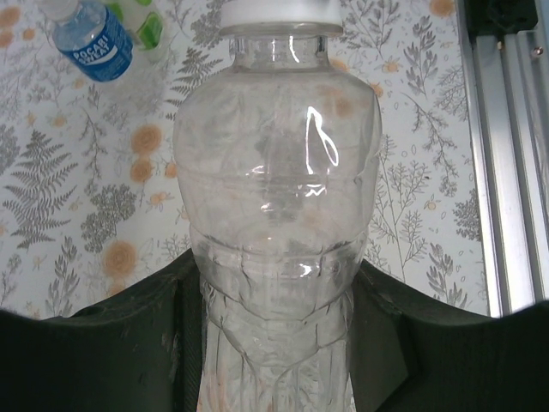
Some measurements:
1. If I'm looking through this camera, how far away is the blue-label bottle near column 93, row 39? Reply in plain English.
Depth: 31 cm.
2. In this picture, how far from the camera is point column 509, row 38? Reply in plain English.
Looks like 38 cm.
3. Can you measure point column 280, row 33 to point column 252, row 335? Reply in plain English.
Estimated: 7 cm.
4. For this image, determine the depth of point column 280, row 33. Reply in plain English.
It's 8 cm away.
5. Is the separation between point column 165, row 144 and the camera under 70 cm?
yes
